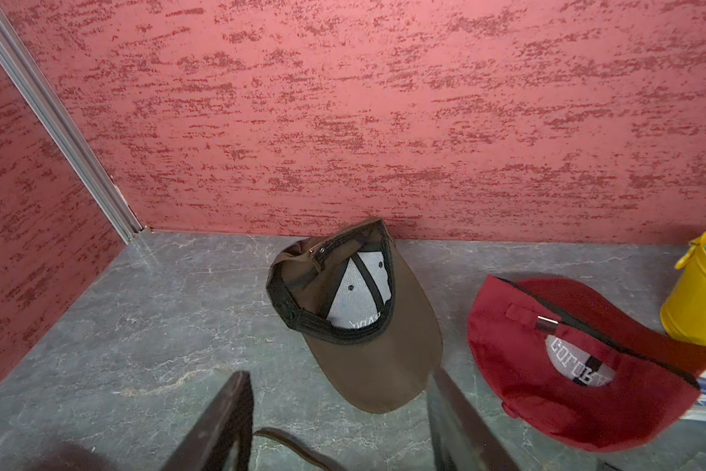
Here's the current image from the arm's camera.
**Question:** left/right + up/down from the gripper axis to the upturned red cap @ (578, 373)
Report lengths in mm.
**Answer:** You'd move 272 mm to the right and 244 mm down.

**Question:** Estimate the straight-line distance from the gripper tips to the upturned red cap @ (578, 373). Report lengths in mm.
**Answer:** Approximately 415 mm.

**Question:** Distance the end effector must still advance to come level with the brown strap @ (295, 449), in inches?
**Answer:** 6.1 in or so.

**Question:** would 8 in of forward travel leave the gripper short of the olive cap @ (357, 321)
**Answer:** Yes

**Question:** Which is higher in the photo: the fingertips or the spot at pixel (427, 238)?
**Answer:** In the photo, the spot at pixel (427, 238) appears higher than the fingertips.

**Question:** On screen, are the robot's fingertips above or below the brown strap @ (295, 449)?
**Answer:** In the camera image, the robot's fingertips are above the brown strap @ (295, 449).

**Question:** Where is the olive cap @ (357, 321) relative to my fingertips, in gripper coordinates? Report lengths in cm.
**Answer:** Measured from the fingertips in the tool frame, the olive cap @ (357, 321) lies 2.6 cm to the right, 27.3 cm down and 29.8 cm forward.

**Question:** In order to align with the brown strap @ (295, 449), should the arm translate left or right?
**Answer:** Left, as far as I can tell.

